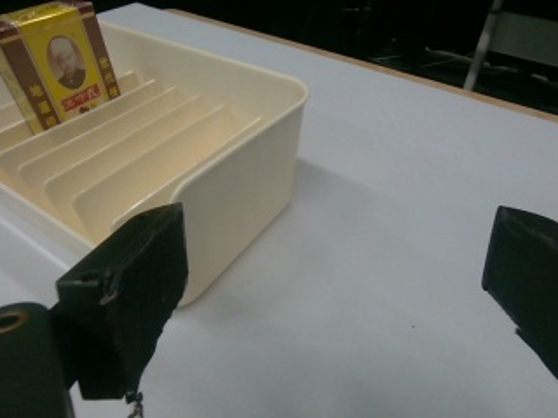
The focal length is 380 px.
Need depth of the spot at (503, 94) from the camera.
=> The spot at (503, 94) sits about 169.6 centimetres away.
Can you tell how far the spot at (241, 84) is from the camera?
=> It's about 25.9 centimetres away.
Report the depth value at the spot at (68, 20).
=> The camera is 22.9 centimetres from the spot at (68, 20).
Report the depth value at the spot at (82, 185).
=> Roughly 22.4 centimetres from the viewpoint.
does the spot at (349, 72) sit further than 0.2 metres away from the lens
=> Yes.
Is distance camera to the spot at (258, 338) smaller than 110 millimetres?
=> No.
